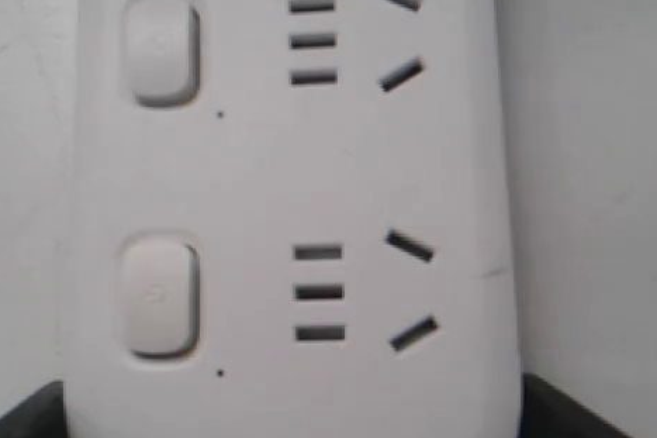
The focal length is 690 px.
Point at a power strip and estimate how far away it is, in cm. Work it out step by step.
Position in the image: (290, 310)
Opposite edges: (71, 238), (508, 238)
Span in the image = 508 - 71 = 437 px
True span ≈ 6.3 cm
Depth = focal length · true span / span in the image = 690 · 6.3 / 437 = 9.9 cm
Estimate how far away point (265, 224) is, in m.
0.098
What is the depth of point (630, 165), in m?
0.134
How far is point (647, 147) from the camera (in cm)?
13.5
